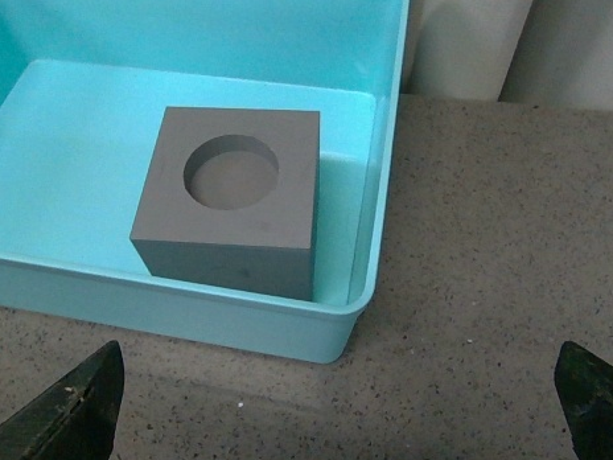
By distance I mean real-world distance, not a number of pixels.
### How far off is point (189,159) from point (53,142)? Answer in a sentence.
My estimate is 17.4 cm.

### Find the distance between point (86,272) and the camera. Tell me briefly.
22.5 cm.

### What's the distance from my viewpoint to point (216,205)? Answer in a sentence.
I'd estimate 27.7 cm.

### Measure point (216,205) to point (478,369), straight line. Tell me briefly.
About 17.5 cm, straight-line.

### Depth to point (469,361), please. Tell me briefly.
Roughly 30.5 cm from the viewpoint.

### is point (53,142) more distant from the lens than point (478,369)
yes

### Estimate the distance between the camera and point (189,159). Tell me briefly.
Maybe 28.3 cm.

